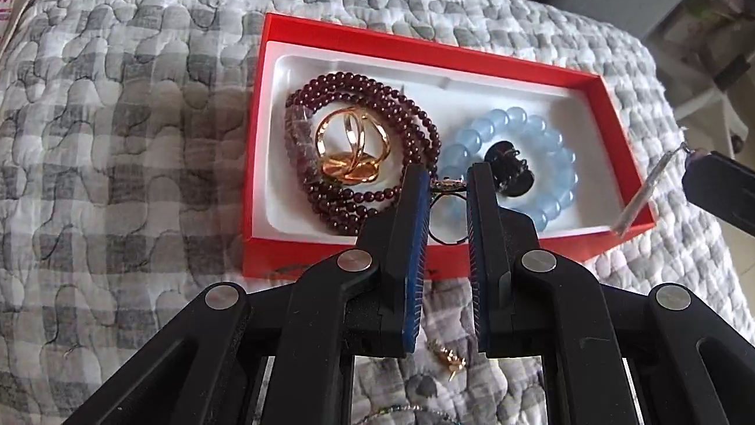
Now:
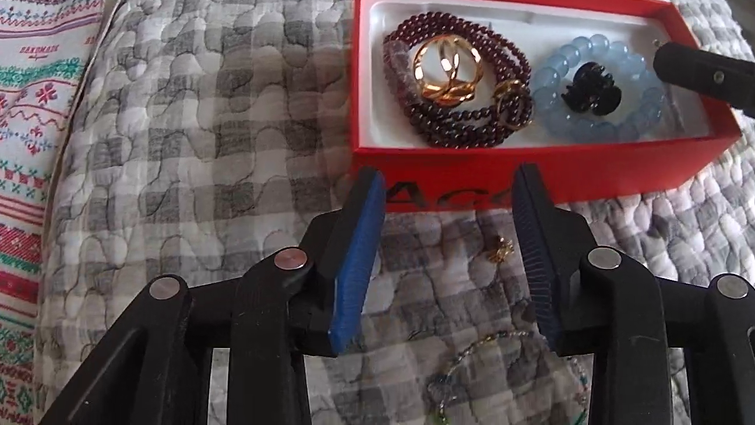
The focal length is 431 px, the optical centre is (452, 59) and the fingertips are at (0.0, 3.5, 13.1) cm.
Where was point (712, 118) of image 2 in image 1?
[625, 201]
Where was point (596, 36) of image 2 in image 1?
[514, 109]
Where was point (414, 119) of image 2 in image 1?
[313, 197]
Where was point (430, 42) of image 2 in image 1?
[336, 114]
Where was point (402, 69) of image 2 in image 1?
[304, 140]
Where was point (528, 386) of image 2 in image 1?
out of view
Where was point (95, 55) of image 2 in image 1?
out of view
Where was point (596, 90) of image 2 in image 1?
[508, 175]
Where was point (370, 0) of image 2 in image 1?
[276, 51]
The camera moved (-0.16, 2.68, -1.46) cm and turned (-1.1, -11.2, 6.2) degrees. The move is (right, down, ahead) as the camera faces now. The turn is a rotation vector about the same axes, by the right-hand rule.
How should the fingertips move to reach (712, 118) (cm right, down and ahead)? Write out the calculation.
Same point in image 1: (625, 201)
Lens distortion: too large to triangulate
Depth by eye ≈ 19.3 cm
Right of the camera ≈ 13.5 cm
Down from the camera ≈ 3.0 cm
From the fingertips = (right, down, depth) - fingertips = (13.5, 3.0, 19.3) - (0.0, 3.5, 13.1) = (13.5, -0.5, 6.2) cm
If I closed now, would that point be between the fingertips? no
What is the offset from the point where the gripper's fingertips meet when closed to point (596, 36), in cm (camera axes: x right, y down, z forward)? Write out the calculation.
Same point in image 1: (514, 109)
Lens distortion: small
Corrected for the turn = (514, 109) rotated by (1.1, 11.2, -6.2) degrees = (608, 91)
Shift in y = 91 - 36 = 55 px
Pixels from centre = 91 - 59 = 32 px
Depth = (focal length * move down - pixels from centre * move ahead) / shift = (431 * 2.68 - 32 * (-1.46)) / 55 = (1155.08 - (-46.72)) / 55 = 1201.8 / 55 = 21.9 cm
Right of the camera ≈ 7.7 cm
Down from the camera ≈ -1.2 cm
From the fingertips = (right, down, depth) - fingertips = (7.7, -1.2, 21.9) - (0.0, 3.5, 13.1) = (7.7, -4.7, 8.8) cm
If I closed now, would that point be between the fingertips? no
